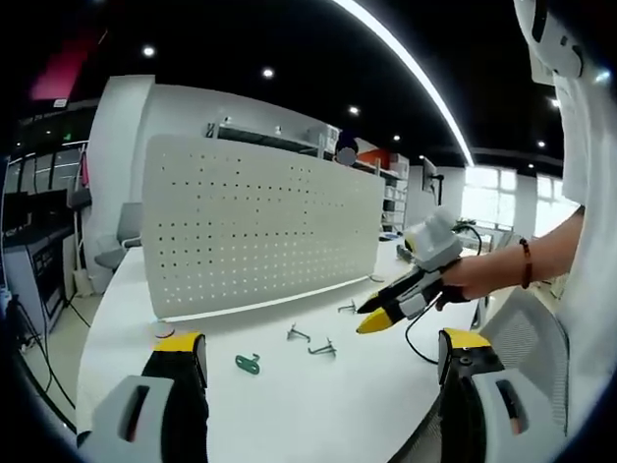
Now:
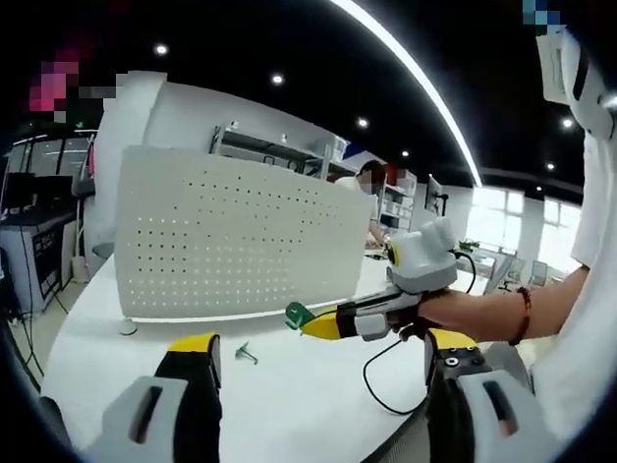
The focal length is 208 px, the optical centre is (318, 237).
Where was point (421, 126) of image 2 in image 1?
[412, 110]
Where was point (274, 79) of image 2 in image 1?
[265, 73]
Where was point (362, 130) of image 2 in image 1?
[353, 117]
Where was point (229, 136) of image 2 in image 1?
[224, 131]
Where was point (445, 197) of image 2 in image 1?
[441, 177]
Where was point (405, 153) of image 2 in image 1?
[396, 138]
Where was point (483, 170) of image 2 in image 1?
[475, 150]
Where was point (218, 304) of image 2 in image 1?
[247, 292]
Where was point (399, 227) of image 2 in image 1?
[395, 210]
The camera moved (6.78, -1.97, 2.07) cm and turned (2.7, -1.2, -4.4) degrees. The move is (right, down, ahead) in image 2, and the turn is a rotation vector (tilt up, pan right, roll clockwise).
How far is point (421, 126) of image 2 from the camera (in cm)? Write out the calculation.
Match in image 1: (412, 110)
Lens distortion: too large to triangulate
Estimated depth ≈ 307.1 cm
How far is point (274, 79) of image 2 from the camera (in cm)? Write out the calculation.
Match in image 1: (265, 73)
Lens distortion: too large to triangulate
Estimated depth ≈ 213.4 cm
